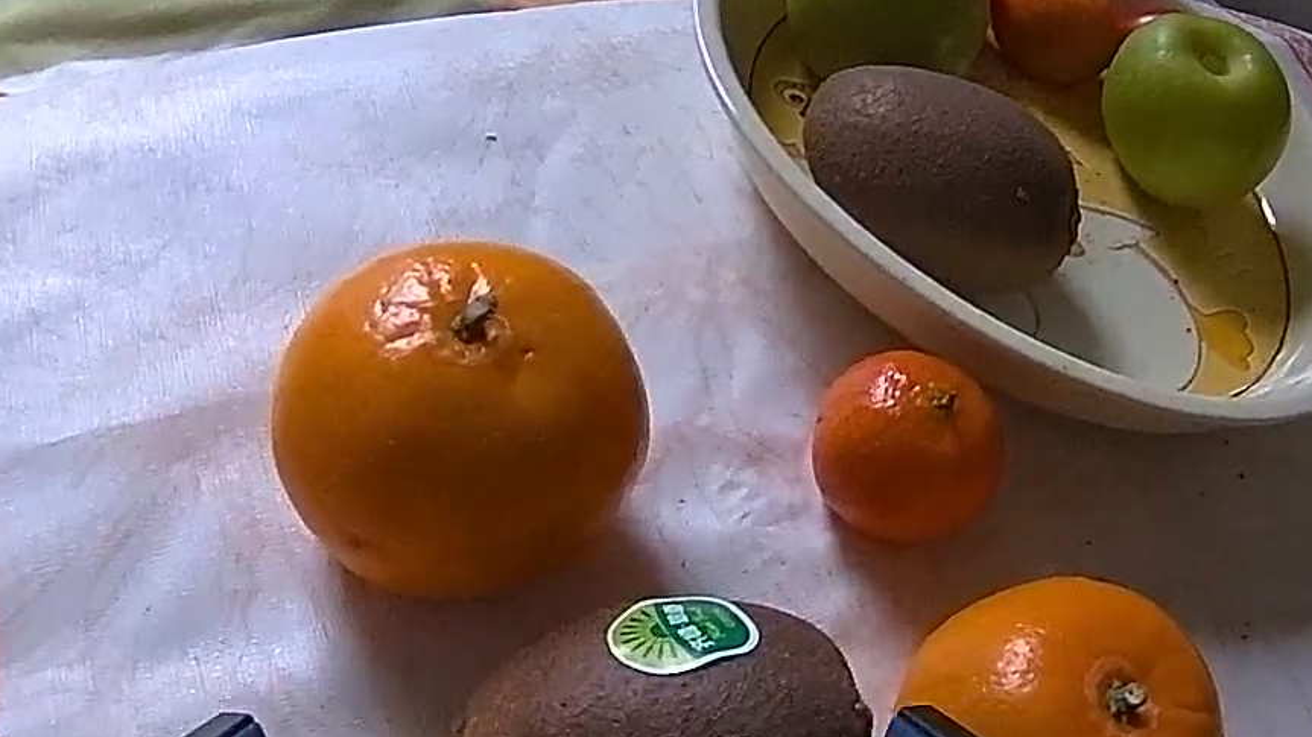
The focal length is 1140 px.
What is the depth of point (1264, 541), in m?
0.23
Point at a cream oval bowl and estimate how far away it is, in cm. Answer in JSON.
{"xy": [1250, 312], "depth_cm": 26.6}
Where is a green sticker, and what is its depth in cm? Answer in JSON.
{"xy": [668, 634], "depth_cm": 16.2}
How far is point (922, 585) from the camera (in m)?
0.21
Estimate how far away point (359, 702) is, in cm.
18.6
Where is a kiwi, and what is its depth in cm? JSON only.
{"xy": [929, 160], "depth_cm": 22.7}
